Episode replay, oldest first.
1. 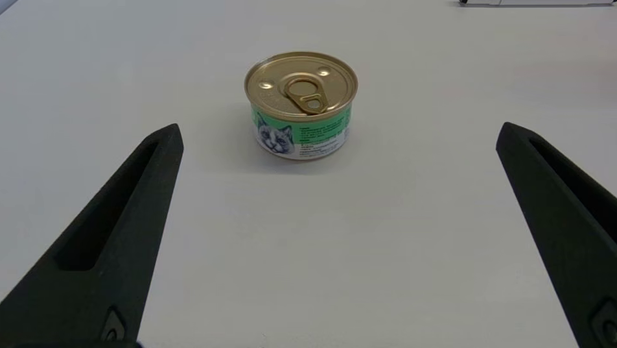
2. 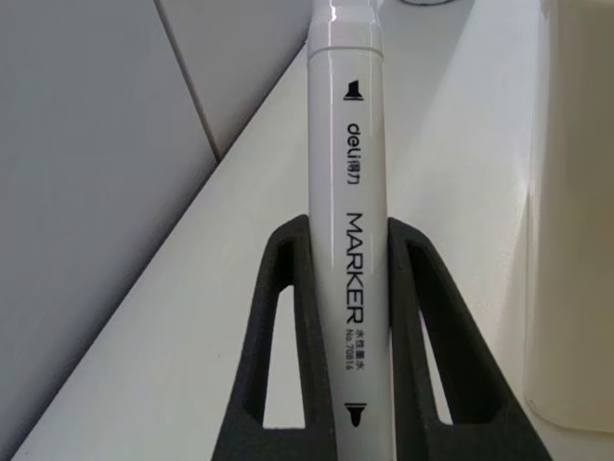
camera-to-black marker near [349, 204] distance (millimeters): 117
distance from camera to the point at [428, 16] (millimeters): 337
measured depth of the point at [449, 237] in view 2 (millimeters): 223
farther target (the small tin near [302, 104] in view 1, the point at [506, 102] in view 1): point at [506, 102] in view 1
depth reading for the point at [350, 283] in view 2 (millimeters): 114
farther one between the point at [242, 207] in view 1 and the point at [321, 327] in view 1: point at [242, 207] in view 1
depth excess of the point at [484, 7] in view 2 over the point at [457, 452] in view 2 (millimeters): 253
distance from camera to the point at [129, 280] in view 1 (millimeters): 84
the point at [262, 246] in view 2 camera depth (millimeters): 243
